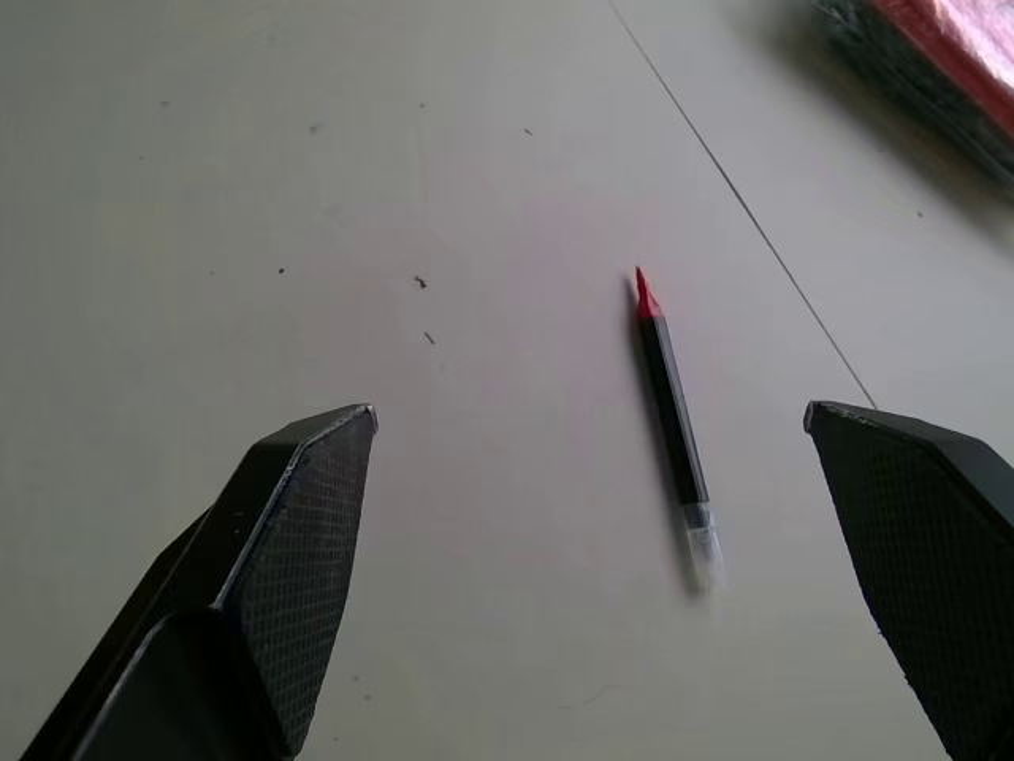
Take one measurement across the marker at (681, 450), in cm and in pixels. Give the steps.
Physical span: about 14.0 cm
Endpoints: (639, 268), (713, 586)
Span in pixels = sqrt((713 - 639)^2 + (586 - 268)^2) = 326 px
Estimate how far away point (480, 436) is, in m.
0.23
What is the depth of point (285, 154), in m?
0.25
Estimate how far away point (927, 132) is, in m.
0.39
